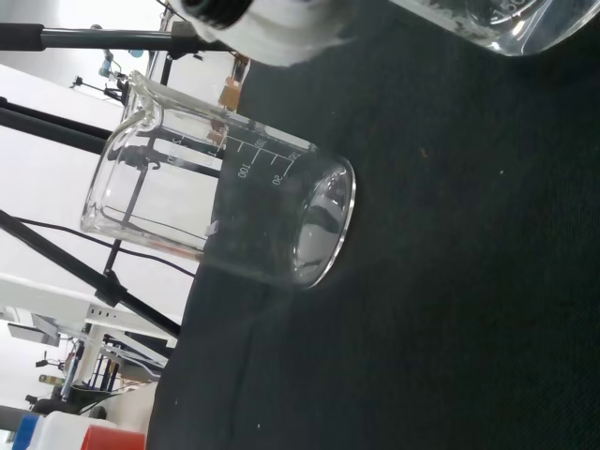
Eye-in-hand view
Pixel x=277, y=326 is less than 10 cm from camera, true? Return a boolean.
False

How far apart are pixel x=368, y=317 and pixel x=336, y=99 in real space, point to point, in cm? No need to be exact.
15 cm

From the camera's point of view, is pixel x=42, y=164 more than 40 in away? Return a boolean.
True

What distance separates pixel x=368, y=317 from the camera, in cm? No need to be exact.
19 cm

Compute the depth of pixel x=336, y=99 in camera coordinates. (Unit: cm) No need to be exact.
30 cm

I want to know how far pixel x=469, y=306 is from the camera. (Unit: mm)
146 mm

